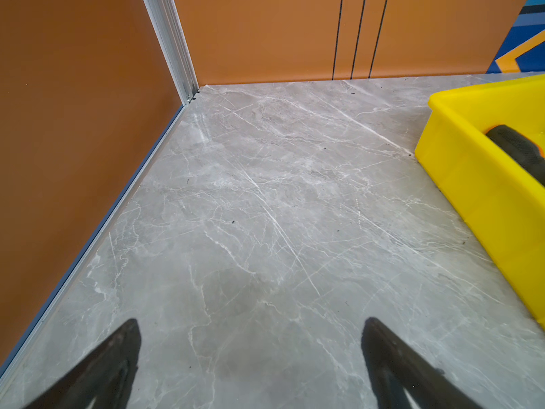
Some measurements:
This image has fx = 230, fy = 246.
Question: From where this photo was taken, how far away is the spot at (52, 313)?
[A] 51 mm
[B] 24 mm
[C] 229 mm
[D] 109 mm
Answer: C

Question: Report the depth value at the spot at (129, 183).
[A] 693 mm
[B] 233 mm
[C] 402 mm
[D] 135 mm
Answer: C

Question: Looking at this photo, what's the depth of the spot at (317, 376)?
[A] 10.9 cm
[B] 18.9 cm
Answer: B

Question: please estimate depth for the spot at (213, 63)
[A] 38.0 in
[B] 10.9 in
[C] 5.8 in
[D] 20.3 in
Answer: D

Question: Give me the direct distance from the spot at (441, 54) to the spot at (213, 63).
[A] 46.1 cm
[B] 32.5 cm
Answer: A

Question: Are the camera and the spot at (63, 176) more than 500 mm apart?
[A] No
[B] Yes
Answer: A

